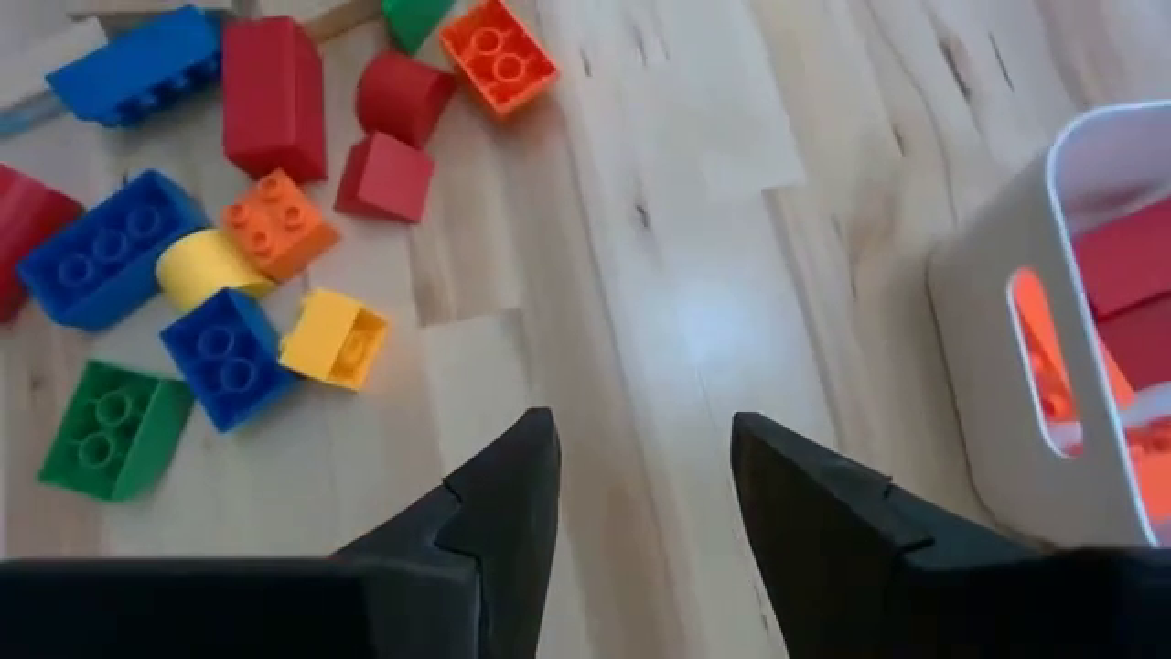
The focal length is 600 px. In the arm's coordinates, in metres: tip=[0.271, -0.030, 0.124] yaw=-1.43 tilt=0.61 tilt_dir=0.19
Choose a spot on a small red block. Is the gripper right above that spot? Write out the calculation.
Small red block: at (405, 88)
Going straight down, the gripper lands at: (633, 464)
Offset right in the picture ≈ -0.094 m
Offset up in the picture ≈ 0.152 m
Picture right, in the arm's axes = (cos(yaw), sin(yaw)) = (cos(-1.43), sin(-1.43)) = (0.140, -0.990)
Picture up, in the arm's axes = (-sin(yaw), cos(yaw)) = (0.990, 0.140)
Move = offset right × picture right + offset up × picture up = -0.094 × (0.140, -0.990) + 0.152 × (0.990, 0.140) = (0.137, 0.114) m
New position = tip + move = (0.271, -0.030) + (0.137, 0.114) = (0.408, 0.084) m
Distance to move = √(0.137² + 0.114²) = 0.178 m
Lined up (within 0.02 m)? 0.178 ≥ 0.02, so no
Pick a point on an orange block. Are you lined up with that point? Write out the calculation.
Orange block: at (282, 235)
Going straight down, the gripper lands at: (633, 464)
Offset right in the picture ≈ -0.139 m
Offset up in the picture ≈ 0.088 m
Picture right, in the arm's axes = (cos(yaw), sin(yaw)) = (cos(-1.43), sin(-1.43)) = (0.140, -0.990)
Picture up, in the arm's axes = (-sin(yaw), cos(yaw)) = (0.990, 0.140)
Move = offset right × picture right + offset up × picture up = -0.139 × (0.140, -0.990) + 0.088 × (0.990, 0.140) = (0.068, 0.150) m
New position = tip + move = (0.271, -0.030) + (0.068, 0.150) = (0.339, 0.120) m
Distance to move = √(0.068² + 0.150²) = 0.165 m
Lined up (within 0.02 m)? 0.165 ≥ 0.02, so no
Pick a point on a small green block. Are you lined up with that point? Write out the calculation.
Small green block: at (128, 410)
Going straight down, the gripper lands at: (633, 464)
Offset right in the picture ≈ -0.189 m
Offset up in the picture ≈ 0.018 m
Picture right, in the arm's axes = (cos(yaw), sin(yaw)) = (cos(-1.43), sin(-1.43)) = (0.140, -0.990)
Picture up, in the arm's axes = (-sin(yaw), cos(yaw)) = (0.990, 0.140)
Move = offset right × picture right + offset up × picture up = -0.189 × (0.140, -0.990) + 0.018 × (0.990, 0.140) = (-0.009, 0.190) m
New position = tip + move = (0.271, -0.030) + (-0.009, 0.190) = (0.262, 0.160) m
Distance to move = √((-0.009)² + 0.190²) = 0.190 m
Lined up (within 0.02 m)? 0.190 ≥ 0.02, so no
